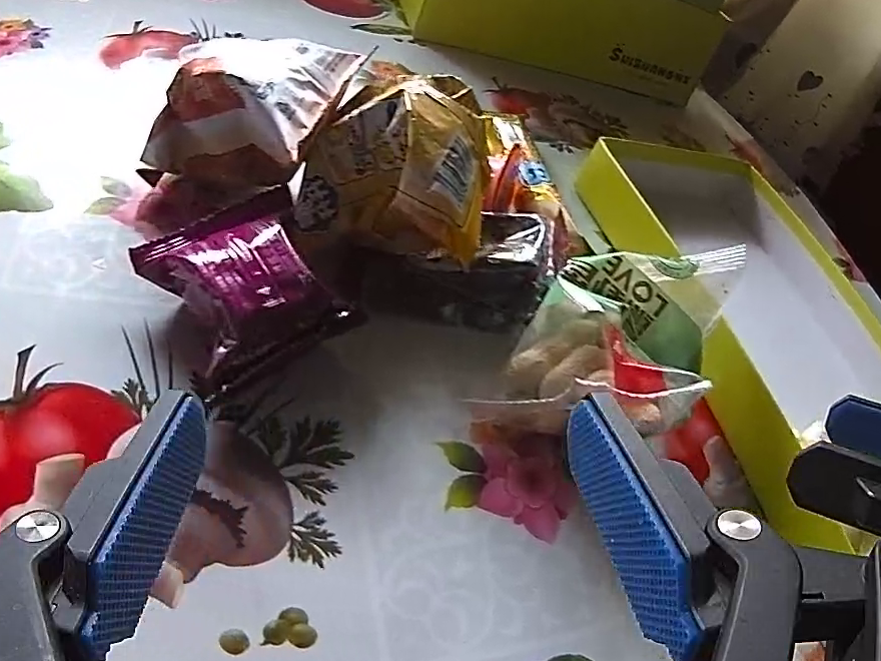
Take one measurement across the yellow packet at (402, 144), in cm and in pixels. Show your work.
True size ≈ 6.5 cm
Edge pixels: (382, 249), (415, 77)
Size in the image = √((415 - 382)² + (249 - 77)²) = 175 px
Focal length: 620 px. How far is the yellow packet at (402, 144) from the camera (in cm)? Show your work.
Distance from the camera = focal length · true size / size in the image = 620 · 6.5 / 175 = 23.0 cm
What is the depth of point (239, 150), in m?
0.234
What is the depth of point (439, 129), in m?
0.212
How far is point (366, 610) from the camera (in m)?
0.150
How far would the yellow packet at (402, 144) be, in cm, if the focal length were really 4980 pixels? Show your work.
Distance from the camera = focal length · true size / size in the image = 4980 · 6.5 / 175 = 185.0 cm
